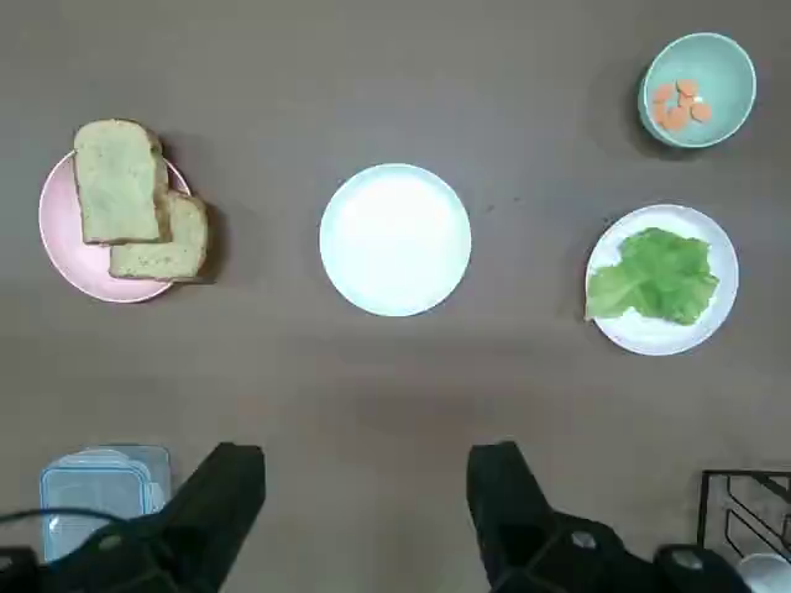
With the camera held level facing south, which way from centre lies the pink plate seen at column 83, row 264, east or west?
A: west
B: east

B: east

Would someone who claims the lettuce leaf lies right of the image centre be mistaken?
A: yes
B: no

B: no

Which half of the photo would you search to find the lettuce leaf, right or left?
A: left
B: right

B: right

